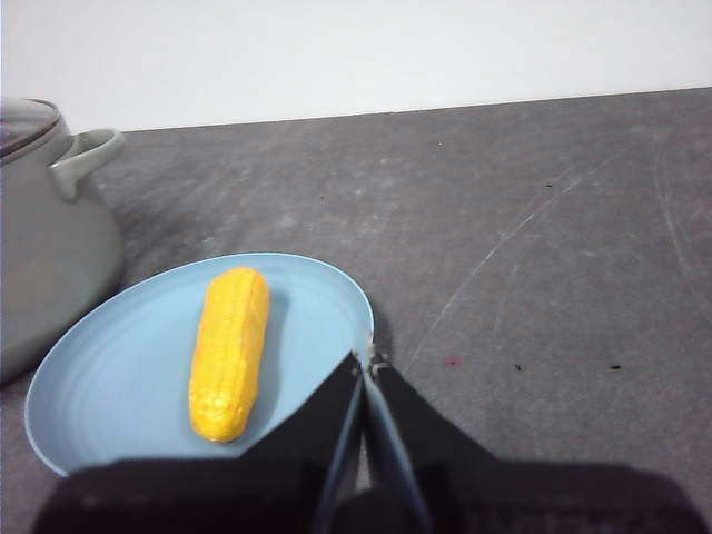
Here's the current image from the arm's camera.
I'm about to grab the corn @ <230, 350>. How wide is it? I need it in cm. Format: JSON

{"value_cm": 3.6}

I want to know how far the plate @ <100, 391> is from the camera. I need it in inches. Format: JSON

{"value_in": 11.8}

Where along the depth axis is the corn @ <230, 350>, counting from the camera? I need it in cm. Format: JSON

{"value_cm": 27.2}

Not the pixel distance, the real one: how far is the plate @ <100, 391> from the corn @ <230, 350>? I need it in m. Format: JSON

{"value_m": 0.094}

